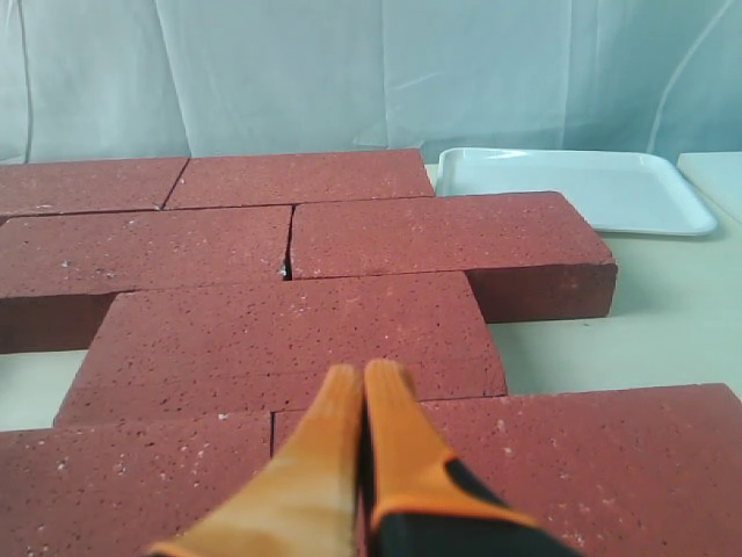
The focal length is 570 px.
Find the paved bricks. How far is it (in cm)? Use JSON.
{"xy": [290, 337], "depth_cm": 34.3}
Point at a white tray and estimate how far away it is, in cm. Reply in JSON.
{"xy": [581, 185], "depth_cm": 63.9}
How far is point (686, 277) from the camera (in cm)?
47.6
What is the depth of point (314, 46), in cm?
66.8
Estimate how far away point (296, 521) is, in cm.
6.5
